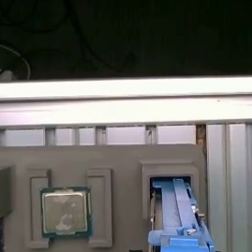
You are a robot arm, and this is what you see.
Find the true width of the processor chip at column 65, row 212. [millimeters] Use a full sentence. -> Measured across, the processor chip at column 65, row 212 comes to 36mm.
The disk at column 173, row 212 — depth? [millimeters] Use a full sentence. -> The disk at column 173, row 212 lies at roughly 186mm from the camera.
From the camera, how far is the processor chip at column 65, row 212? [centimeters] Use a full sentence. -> The distance between the lens and the processor chip at column 65, row 212 is 27.5cm.
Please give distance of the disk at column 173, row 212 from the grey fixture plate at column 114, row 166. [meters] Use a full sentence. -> The direct distance between the disk at column 173, row 212 and the grey fixture plate at column 114, row 166 works out to 0.111m.
